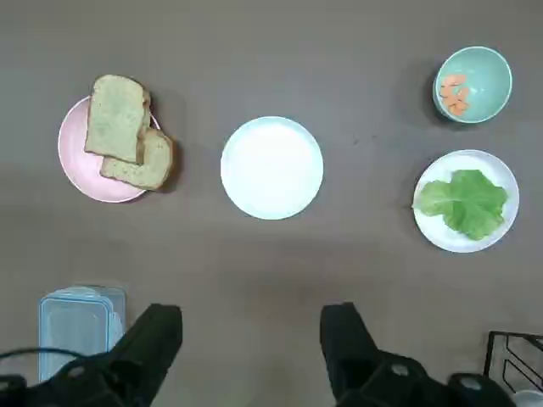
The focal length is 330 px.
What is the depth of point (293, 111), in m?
0.598
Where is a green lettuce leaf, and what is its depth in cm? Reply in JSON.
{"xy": [467, 198], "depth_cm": 58.2}
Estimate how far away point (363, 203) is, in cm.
60.9
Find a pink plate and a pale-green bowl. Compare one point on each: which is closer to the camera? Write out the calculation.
Pink plate: pixel (76, 170), depth ≈ 61.5 cm
Pale-green bowl: pixel (496, 68), depth ≈ 54.1 cm
Compare the depths: 54.1 < 61.5
Closer: pale-green bowl
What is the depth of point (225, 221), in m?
0.627
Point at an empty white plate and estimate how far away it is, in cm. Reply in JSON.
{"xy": [271, 168], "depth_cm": 59.8}
